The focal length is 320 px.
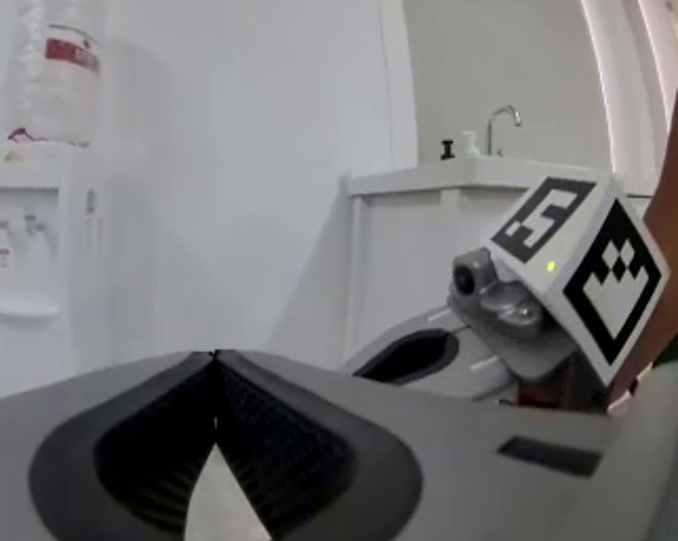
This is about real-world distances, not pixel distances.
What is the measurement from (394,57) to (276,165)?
0.578 meters

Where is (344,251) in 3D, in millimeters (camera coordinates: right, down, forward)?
(17, -59, 1054)

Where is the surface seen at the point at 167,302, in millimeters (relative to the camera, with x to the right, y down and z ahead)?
(-519, 121, 910)

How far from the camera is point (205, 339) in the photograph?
97.5 cm

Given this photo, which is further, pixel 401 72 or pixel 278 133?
pixel 401 72

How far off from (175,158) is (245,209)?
271mm

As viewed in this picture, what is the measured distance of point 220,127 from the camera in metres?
0.855

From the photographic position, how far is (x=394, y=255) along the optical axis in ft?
2.798

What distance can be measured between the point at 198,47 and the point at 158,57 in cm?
14.0

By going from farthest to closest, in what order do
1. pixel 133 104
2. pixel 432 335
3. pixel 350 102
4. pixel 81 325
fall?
1. pixel 350 102
2. pixel 133 104
3. pixel 81 325
4. pixel 432 335

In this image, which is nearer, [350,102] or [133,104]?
[133,104]

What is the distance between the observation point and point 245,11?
80.3 centimetres

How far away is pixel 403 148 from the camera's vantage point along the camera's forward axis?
106.0 cm

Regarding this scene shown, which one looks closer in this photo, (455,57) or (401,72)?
(401,72)

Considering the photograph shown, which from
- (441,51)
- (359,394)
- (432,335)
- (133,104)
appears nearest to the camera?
(359,394)

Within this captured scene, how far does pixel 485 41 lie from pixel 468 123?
1.420 ft

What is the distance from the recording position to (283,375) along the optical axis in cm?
10.1

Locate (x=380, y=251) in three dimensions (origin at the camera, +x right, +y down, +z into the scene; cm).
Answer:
(11.3, -5.0, 92.5)

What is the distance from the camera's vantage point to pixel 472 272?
192 millimetres

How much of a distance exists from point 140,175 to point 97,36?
451 mm

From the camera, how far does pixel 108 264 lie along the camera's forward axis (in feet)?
2.563

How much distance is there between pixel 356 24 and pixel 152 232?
100.2 cm

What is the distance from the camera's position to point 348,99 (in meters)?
0.970
